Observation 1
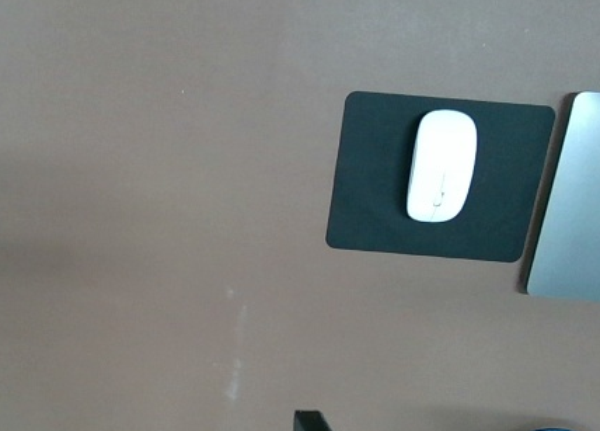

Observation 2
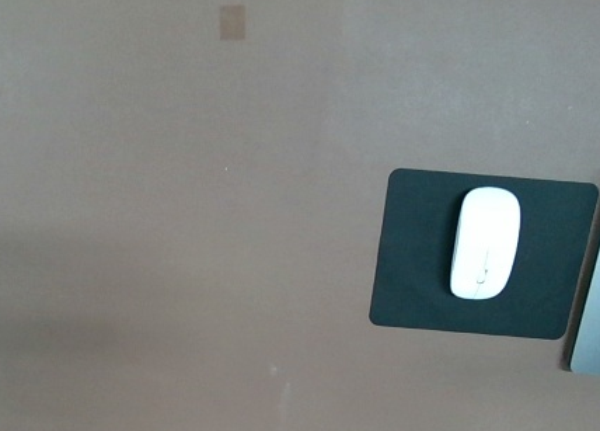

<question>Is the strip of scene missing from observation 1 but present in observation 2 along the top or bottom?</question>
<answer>Top</answer>
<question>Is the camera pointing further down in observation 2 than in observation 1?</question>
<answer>No</answer>
